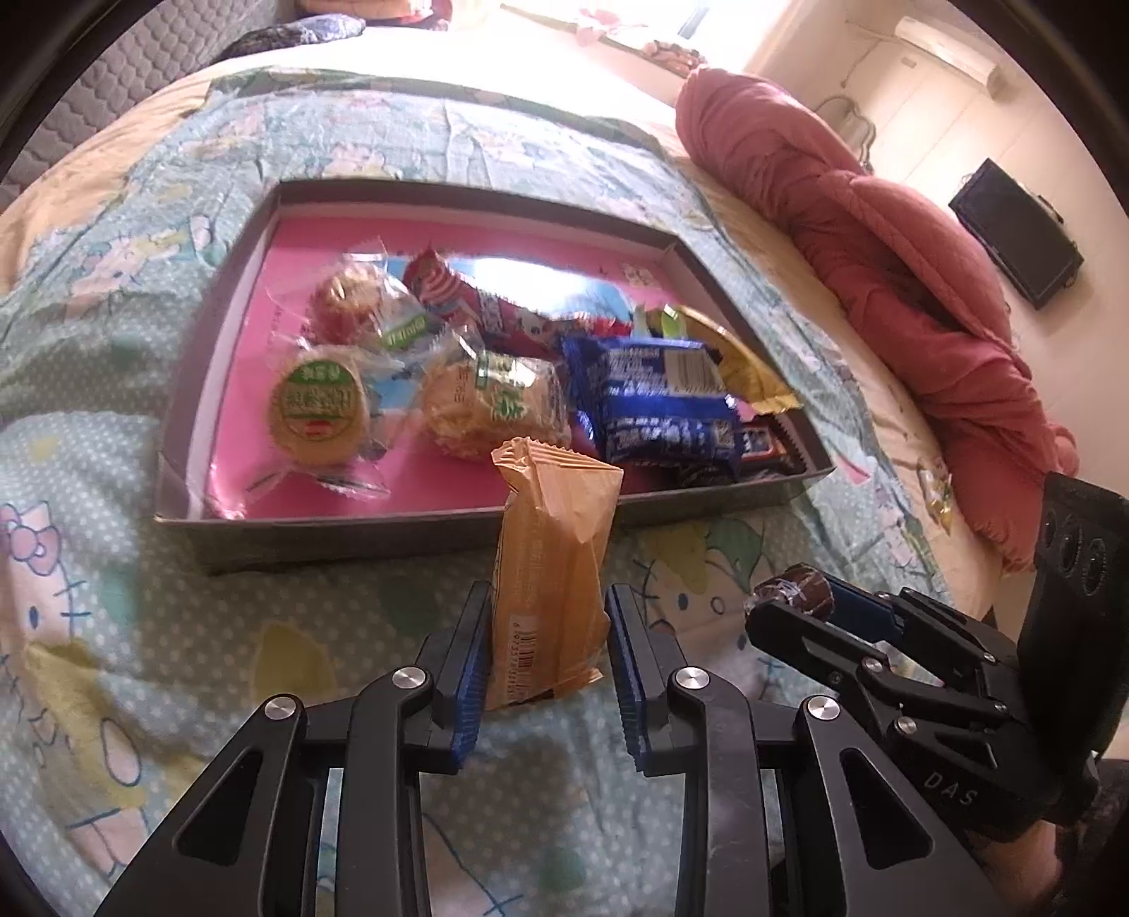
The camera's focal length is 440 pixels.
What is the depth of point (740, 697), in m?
0.072
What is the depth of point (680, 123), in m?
0.602
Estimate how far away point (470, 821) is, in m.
0.103
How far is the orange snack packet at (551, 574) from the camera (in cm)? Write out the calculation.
Actual size ≈ 2.5 cm
Edge pixels: (494, 573), (600, 576)
Size in pixels = √((600 − 494)² + (576 − 573)²) = 106 px
Distance = focal length × actual size ÷ size in pixels = 440 × 2.5 ÷ 106 = 10.4 cm
